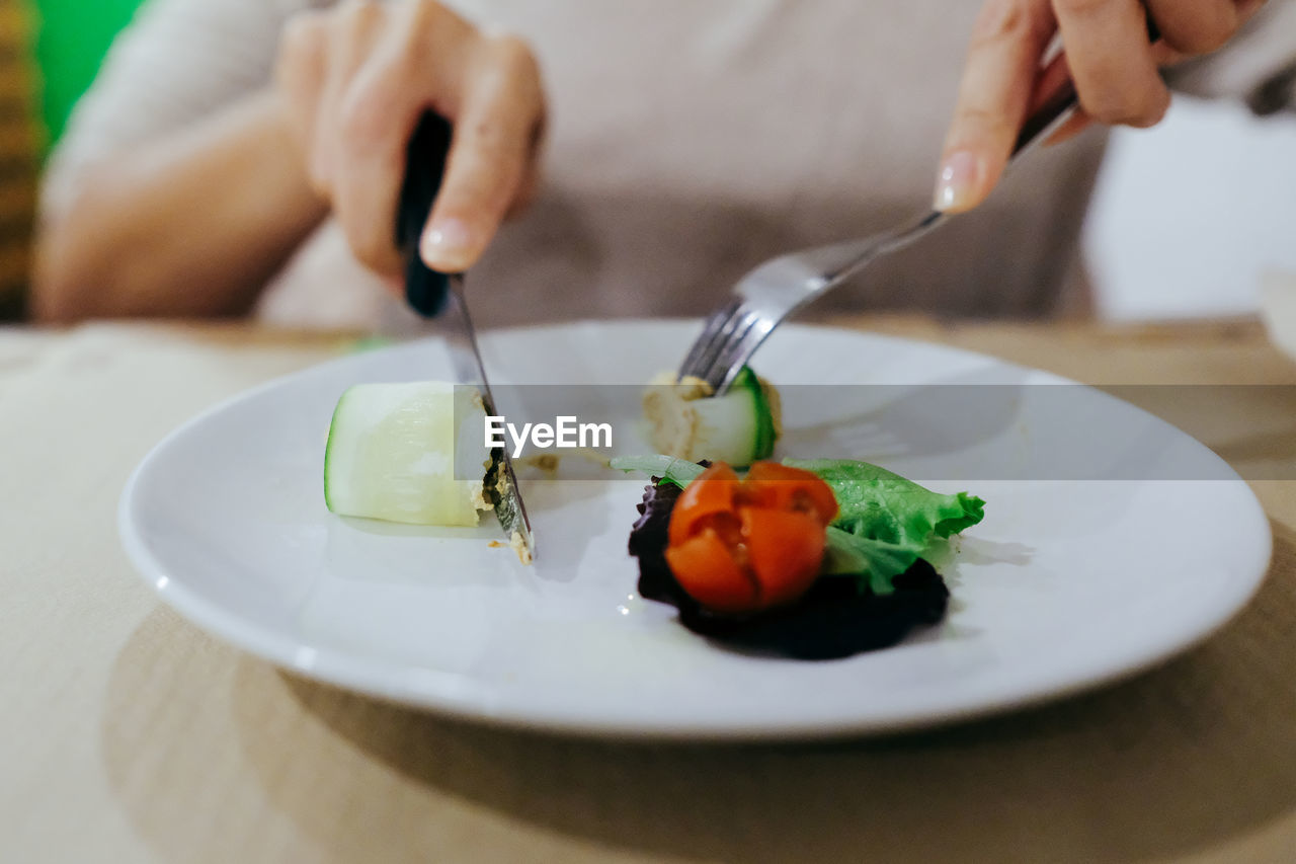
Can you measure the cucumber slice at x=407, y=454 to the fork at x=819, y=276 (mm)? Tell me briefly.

About 120 mm apart.

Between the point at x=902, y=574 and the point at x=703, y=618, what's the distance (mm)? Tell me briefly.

Just about 40 mm.

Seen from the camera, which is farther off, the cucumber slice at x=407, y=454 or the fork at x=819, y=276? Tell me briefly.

The fork is deeper.

